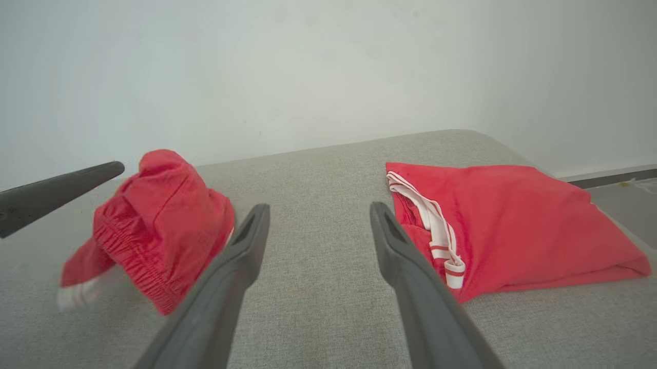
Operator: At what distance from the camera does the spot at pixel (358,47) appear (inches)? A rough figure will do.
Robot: I'd say 21 in.
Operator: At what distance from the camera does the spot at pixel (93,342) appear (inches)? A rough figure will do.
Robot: I'd say 8 in.
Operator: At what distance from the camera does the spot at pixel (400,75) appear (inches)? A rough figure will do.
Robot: I'd say 22 in.
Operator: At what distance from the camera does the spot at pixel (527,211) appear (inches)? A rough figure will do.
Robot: I'd say 9 in.
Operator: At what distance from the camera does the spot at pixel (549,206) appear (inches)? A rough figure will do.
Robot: I'd say 9 in.
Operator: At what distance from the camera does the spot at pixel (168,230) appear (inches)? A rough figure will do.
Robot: I'd say 8 in.
